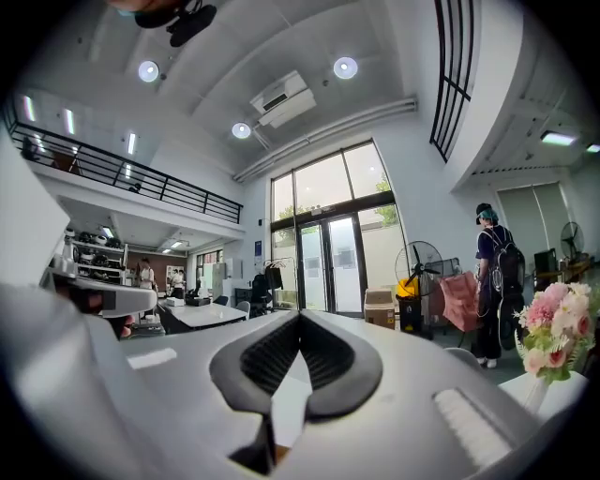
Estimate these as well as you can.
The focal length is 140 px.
How far is the point at [335, 154] from me, looking through this camera? Answer in a sentence. Along the camera's viewing axis, the point at [335, 154] is 383 cm out.
Is it the case that the point at [337, 130] is closer to the camera than the point at [417, 315]? no
Give me the depth of the point at [179, 320]. Answer in a sentence. The photo places the point at [179, 320] at a depth of 95 cm.
How far back from the lens is the point at [248, 295]? Tell me briefly. The point at [248, 295] sits 374 cm from the camera.
Need depth of the point at [198, 147] from the camera. Answer in a sentence. From the look of it, the point at [198, 147] is 355 cm from the camera.
Say the depth of the point at [322, 260]. Answer in a sentence. The distance between the camera and the point at [322, 260] comes out to 352 cm.
